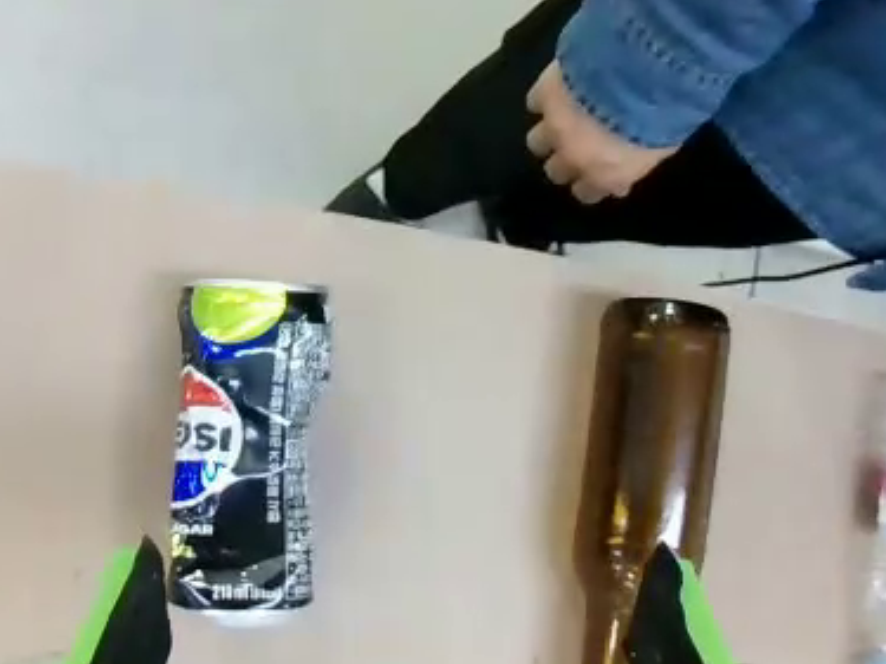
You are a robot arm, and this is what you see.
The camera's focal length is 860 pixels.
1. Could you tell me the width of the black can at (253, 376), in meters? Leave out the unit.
0.042
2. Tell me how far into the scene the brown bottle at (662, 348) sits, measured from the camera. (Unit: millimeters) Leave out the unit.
310
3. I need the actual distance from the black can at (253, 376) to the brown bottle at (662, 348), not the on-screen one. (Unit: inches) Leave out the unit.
6.1
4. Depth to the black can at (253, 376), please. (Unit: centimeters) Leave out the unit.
27.1
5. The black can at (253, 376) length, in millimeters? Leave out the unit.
109
